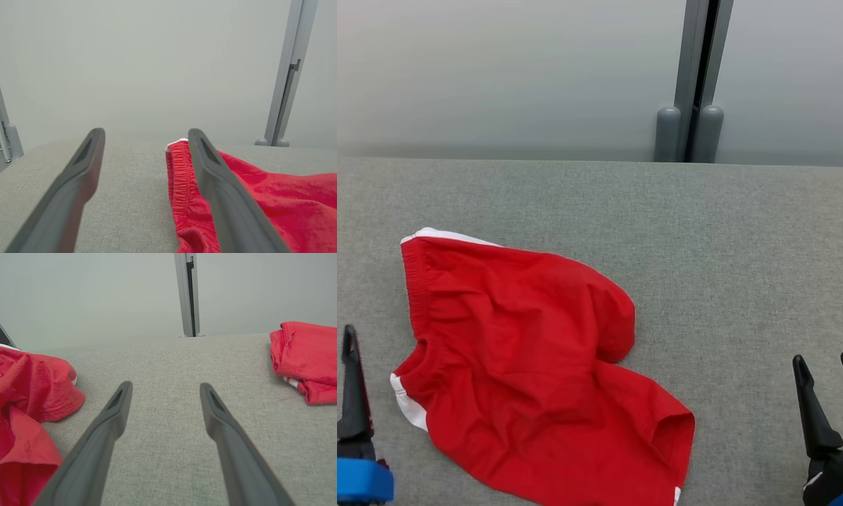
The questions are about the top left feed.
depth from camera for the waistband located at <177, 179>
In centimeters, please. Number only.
24.7
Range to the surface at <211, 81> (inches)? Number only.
27.6
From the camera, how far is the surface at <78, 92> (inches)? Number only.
30.1
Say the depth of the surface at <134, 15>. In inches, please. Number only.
25.2
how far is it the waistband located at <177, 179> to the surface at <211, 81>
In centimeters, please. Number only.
51.3
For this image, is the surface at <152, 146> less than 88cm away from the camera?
Yes.
